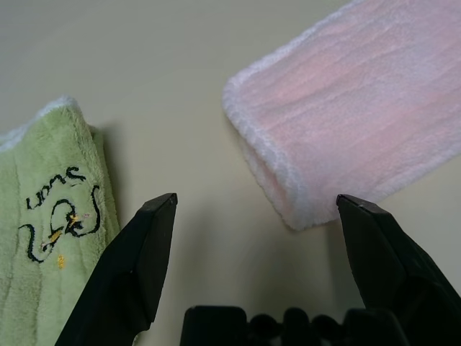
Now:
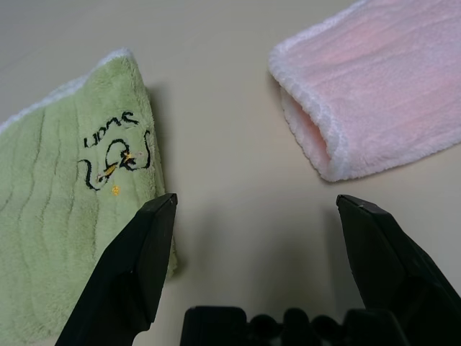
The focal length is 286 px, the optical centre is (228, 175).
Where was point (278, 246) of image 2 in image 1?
[246, 305]
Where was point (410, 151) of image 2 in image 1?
[372, 193]
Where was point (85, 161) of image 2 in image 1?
[27, 227]
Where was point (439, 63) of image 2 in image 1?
[392, 96]
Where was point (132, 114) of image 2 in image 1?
[77, 169]
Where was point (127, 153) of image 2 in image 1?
[73, 215]
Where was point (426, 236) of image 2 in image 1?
hidden
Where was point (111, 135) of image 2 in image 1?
[55, 195]
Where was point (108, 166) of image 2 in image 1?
[53, 231]
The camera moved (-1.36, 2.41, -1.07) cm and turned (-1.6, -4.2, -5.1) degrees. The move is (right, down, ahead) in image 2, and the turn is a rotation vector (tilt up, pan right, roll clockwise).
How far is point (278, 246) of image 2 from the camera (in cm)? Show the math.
Match in image 1: (246, 305)
Lens distortion: small
With the camera's turn undone = (246, 305) rotated by (1.6, 4.2, 5.1) degrees = (256, 298)
Disparity in y = 298 - 246 = 52 px
Pixels from centre = 298 - 175 = 123 px
Depth = (focal length · move down - pixels from centre · move ahead) / disparity = (286 · 2.41 - 123 · (-1.07)) / 52 = (689.26 - (-131.61)) / 52 = 820.87 / 52 = 15.8 cm
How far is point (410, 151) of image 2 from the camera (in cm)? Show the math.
Match in image 1: (372, 193)
Lens distortion: small
With the camera's turn undone = (372, 193) rotated by (1.6, 4.2, 5.1) degrees = (397, 200)
Disparity in y = 200 - 151 = 49 px
Pixels from centre = 200 - 175 = 25 px
Depth = (focal length · move down - pixels from centre · move ahead) / disparity = (286 · 2.41 - 25 · (-1.07)) / 49 = (689.26 - (-26.75)) / 49 = 716.01 / 49 = 14.6 cm
